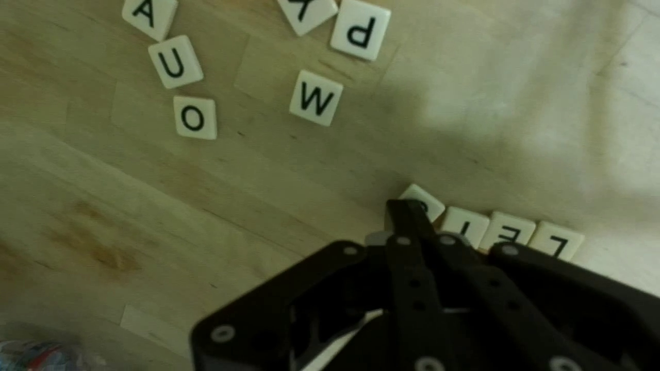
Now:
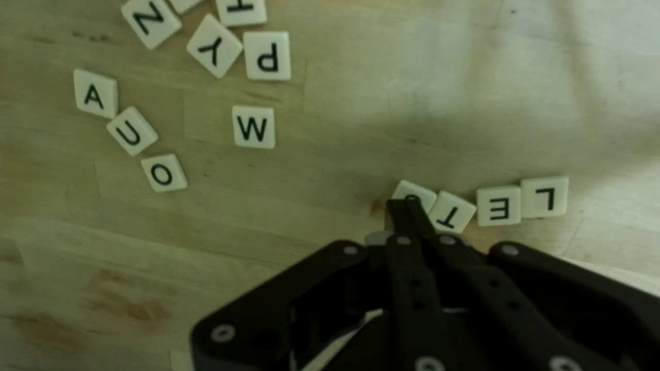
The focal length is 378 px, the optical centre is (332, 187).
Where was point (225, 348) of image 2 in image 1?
on the gripper
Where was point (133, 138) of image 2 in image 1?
[175, 69]
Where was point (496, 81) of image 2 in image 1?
[577, 127]
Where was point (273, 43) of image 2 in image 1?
[372, 17]
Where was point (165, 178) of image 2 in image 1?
[195, 123]
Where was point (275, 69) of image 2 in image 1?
[364, 45]
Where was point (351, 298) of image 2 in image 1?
on the gripper
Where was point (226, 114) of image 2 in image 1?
[289, 76]
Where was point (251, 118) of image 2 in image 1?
[317, 89]
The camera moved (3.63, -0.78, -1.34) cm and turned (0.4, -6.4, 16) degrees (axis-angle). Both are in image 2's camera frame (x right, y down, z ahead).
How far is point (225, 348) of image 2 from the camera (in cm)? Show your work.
Same point in image 1: it moves with the camera, so can't triangulate
Depth by eye ≈ 8.2 cm
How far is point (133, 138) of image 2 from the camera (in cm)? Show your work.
Same point in image 1: (175, 69)
Lens distortion: small
With the camera's turn undone = (175, 69) rotated by (-0.4, 6.4, -16) degrees = (198, 117)
Shift in x = 198 − 133 = 65 px
Pixels from centre = 198 − 332 = -134 px
Depth = (focal length × move right − pixels from centre × move ahead) / shift = (378 × 3.63 − (-134) × (-1.34)) / 65 = (1372.14 − 179.56) / 65 = 1192.58 / 65 = 18.3 cm
